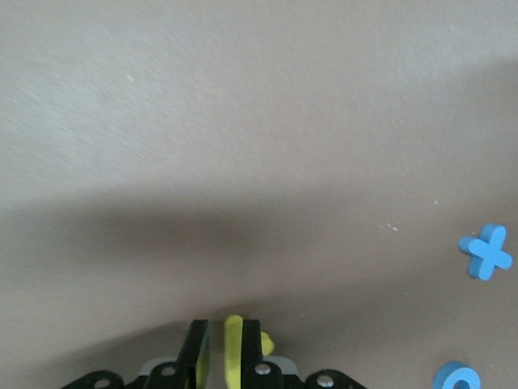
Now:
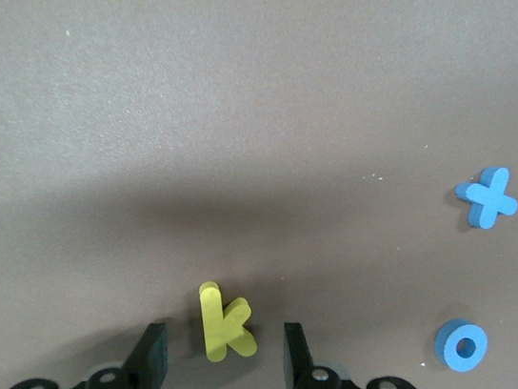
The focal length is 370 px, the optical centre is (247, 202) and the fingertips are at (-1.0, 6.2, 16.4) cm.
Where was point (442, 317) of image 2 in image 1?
[441, 358]
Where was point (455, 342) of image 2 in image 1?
[452, 384]
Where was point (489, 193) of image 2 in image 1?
[489, 248]
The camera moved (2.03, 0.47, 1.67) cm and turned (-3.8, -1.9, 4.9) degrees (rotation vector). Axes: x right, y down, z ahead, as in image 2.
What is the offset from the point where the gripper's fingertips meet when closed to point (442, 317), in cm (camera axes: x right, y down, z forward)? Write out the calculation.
Same point in image 1: (441, 358)
Lens distortion: small
Without the rotation = (441, 358) rotated by (3.8, 1.9, -4.9) degrees = (464, 315)
Shift in x = 464 - 442 = 22 px
Pixels from centre = 464 - 247 = 217 px
Depth = (focal length * move right - pixels from centre * move ahead) / shift = (370 * 2.03 - 217 * 1.67) / 22 = (751.1 - 362.39) / 22 = 388.71 / 22 = 17.7 cm
Right of the camera = (x - centre x) * depth / focal length = (442 - 247) * 17.7 / 370 = 9.3 cm
Down from the camera = (y - centre y) * depth / focal length = (317 - 202) * 17.7 / 370 = 5.5 cm
From the fingertips = (right, down, depth) - fingertips = (9.3, 5.5, 17.7) - (-1.0, 6.2, 16.4) = (10.3, -0.7, 1.3) cm
If I closed now, would that point be between the fingertips? no
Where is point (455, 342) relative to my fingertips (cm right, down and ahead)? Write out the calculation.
Same point in image 1: (452, 384)
Lens distortion: small
Without the rotation = (452, 384) rotated by (3.8, 1.9, -4.9) degrees = (476, 339)
Shift in x = 476 - 455 = 21 px
Pixels from centre = 476 - 247 = 229 px
Depth = (focal length * move right - pixels from centre * move ahead) / shift = (370 * 2.03 - 229 * 1.67) / 21 = (751.1 - 382.43) / 21 = 368.67 / 21 = 17.6 cm
Right of the camera = (x - centre x) * depth / focal length = (455 - 247) * 17.6 / 370 = 9.9 cm
Down from the camera = (y - centre y) * depth / focal length = (342 - 202) * 17.6 / 370 = 6.7 cm
From the fingertips = (right, down, depth) - fingertips = (9.9, 6.7, 17.6) - (-1.0, 6.2, 16.4) = (10.9, 0.5, 1.2) cm
If I closed now, would that point be between the fingertips? no
